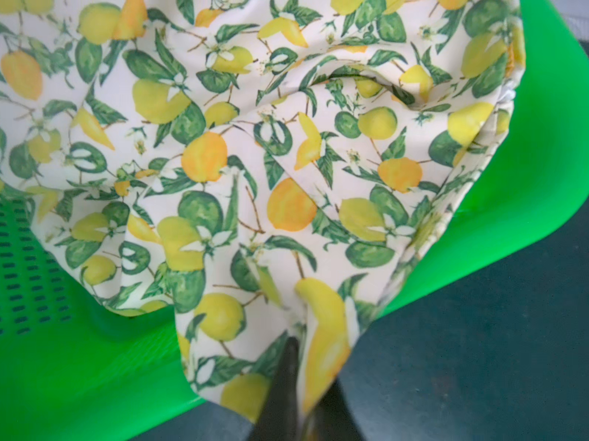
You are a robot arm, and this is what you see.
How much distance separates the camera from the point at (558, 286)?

Around 18.0cm.

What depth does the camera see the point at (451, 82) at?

That's 13.6cm.

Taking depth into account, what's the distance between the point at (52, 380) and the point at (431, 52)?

The distance is about 28.6cm.

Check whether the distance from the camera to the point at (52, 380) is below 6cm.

no

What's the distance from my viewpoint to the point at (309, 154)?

13.5cm, roughly.

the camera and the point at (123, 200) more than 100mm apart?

yes

